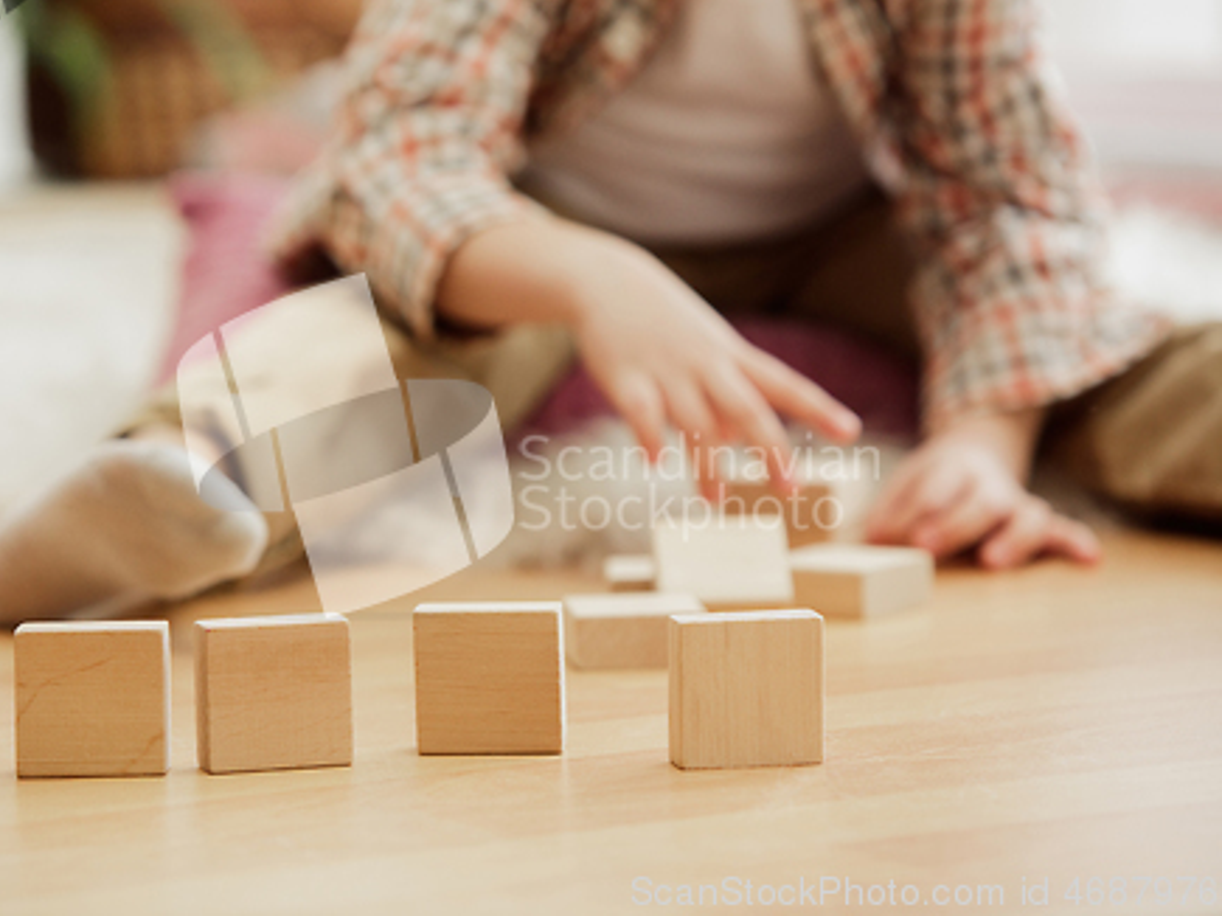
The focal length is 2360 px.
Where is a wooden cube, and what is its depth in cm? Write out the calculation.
Position in the image: (273, 692)
Edges: (198, 731), (346, 656)
Size in pixels = √((346 - 198)² + (731 - 656)²) = 166 px
True size ≈ 4.3 cm
Depth = focal length × true size / size in pixels = 2360 × 4.3 / 166 = 61.1 cm
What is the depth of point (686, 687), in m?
0.60
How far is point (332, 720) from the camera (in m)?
0.61
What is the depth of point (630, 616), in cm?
70.0
